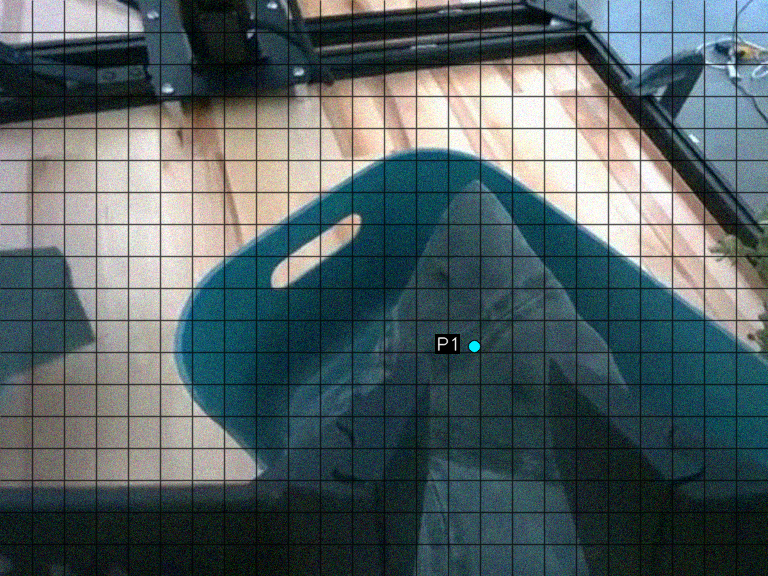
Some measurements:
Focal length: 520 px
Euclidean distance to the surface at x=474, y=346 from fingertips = 12.5 centimeters
